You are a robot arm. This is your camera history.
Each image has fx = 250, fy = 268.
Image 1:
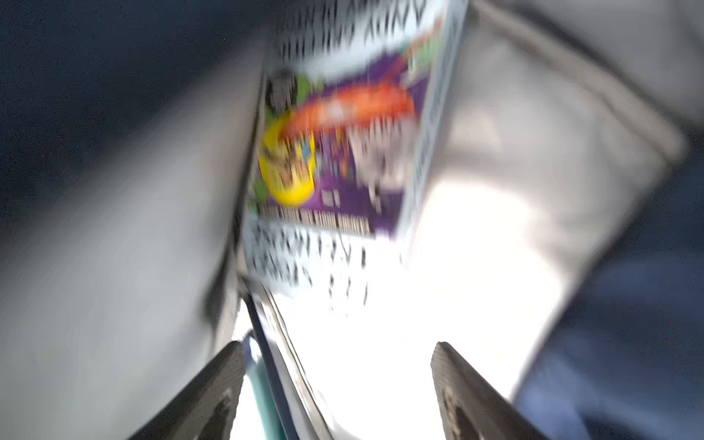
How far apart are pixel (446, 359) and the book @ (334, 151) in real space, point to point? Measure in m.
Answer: 0.124m
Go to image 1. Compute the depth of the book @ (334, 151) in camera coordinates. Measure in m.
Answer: 0.164m
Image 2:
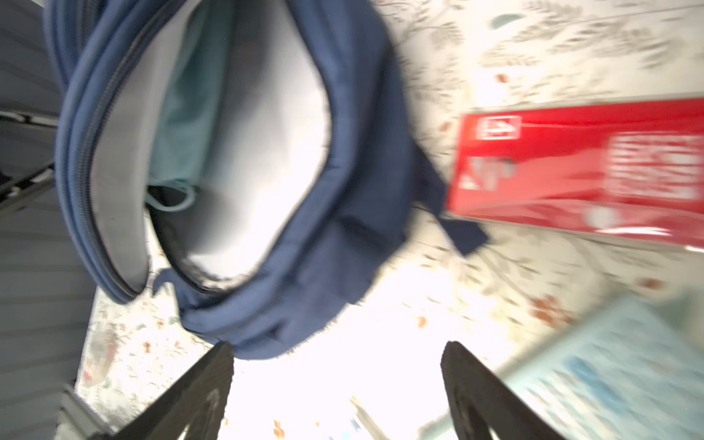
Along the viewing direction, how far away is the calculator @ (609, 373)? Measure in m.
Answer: 0.130m
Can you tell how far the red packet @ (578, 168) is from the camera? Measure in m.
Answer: 0.155m
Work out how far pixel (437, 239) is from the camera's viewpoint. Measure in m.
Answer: 0.198m
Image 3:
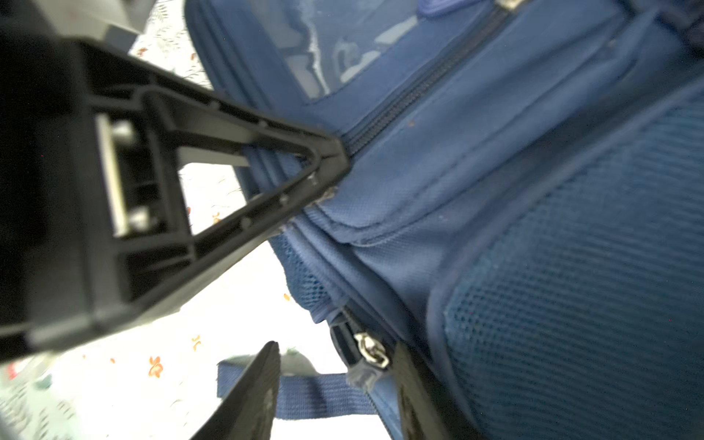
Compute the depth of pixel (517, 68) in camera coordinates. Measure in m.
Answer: 0.090m
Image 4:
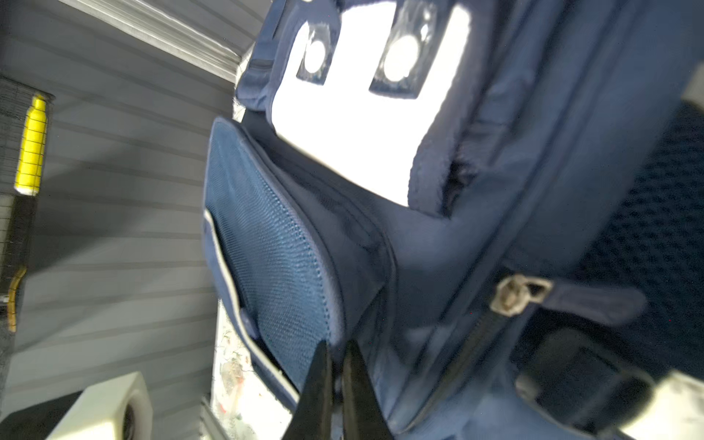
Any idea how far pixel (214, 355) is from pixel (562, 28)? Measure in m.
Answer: 0.693m
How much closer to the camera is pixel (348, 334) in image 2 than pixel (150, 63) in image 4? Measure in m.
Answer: 0.286m
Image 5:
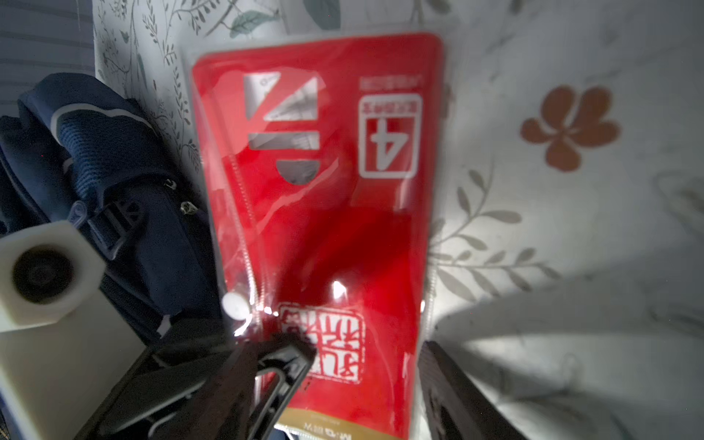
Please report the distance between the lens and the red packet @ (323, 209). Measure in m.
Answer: 0.089m
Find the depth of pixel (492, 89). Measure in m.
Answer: 0.064m
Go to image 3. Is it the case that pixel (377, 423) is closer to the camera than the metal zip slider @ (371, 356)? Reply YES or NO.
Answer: NO
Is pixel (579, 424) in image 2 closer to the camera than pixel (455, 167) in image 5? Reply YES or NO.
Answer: NO
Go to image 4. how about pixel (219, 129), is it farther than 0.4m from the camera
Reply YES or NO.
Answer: NO
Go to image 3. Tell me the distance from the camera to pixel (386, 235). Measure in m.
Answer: 0.089m
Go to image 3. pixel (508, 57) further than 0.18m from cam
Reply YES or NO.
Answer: NO
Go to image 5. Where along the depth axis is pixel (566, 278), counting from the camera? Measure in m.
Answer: 0.064m
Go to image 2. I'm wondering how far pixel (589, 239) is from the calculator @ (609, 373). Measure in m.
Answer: 0.069m
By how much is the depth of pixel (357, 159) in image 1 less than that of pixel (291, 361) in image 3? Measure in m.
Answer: 0.034m
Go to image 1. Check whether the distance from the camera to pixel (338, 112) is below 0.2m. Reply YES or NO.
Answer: YES
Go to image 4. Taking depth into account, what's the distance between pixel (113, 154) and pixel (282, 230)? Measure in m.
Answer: 0.532m
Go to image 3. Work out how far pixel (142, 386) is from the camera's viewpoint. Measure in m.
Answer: 0.218m
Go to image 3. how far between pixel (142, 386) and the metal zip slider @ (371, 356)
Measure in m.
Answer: 0.243m
